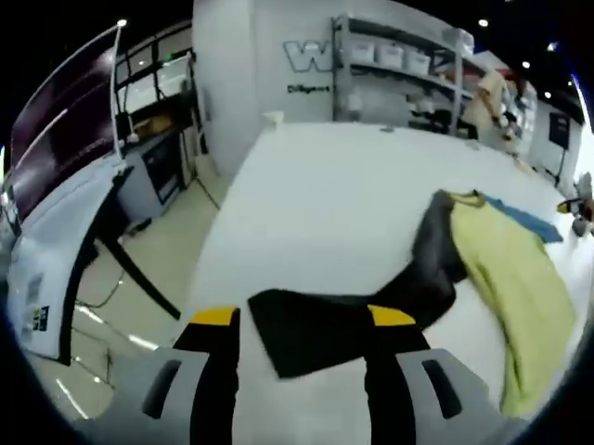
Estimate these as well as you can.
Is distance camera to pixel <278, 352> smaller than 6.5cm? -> No
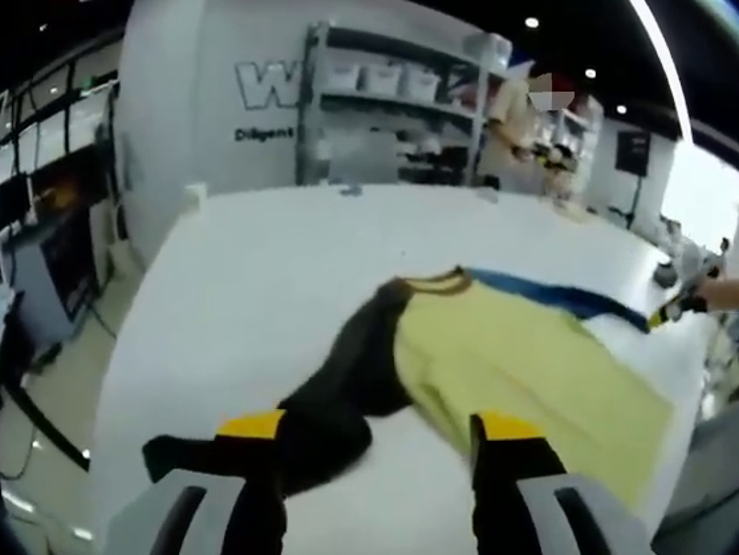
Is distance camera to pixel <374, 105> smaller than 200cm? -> No
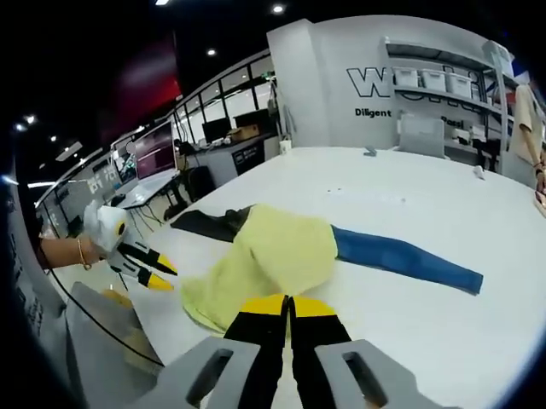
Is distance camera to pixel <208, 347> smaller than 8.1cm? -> Yes
